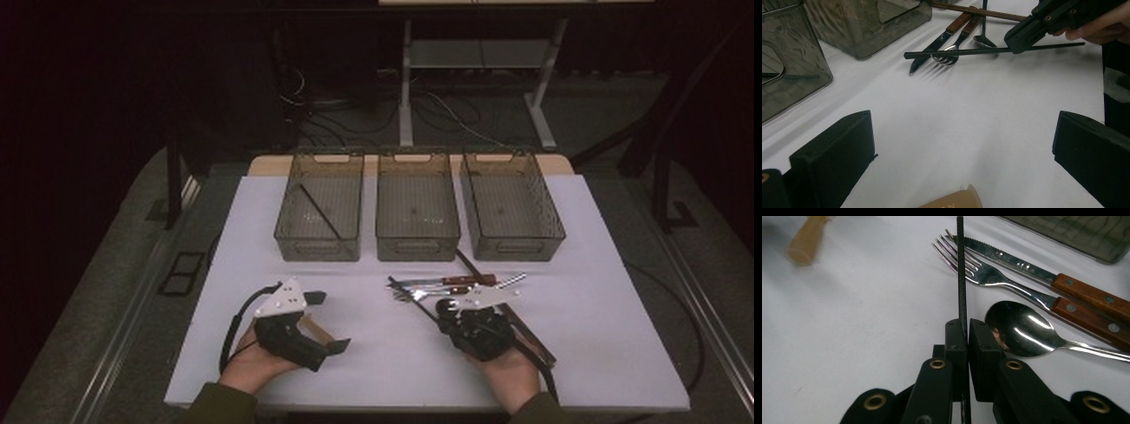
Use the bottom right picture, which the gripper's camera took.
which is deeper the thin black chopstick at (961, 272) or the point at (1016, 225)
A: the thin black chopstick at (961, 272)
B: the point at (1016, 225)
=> B
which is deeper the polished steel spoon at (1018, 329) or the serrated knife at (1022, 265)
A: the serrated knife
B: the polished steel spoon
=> A
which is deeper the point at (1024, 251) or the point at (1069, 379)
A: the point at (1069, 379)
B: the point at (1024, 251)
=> B
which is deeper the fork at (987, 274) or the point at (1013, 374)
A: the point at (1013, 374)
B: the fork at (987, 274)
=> B
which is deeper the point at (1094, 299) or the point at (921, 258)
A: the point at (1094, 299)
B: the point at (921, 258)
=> B
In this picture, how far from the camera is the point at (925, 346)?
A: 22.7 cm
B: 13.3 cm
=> B
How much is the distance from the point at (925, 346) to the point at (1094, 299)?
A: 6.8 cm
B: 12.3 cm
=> B
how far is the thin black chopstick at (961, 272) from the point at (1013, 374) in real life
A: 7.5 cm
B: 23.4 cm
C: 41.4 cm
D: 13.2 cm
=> A
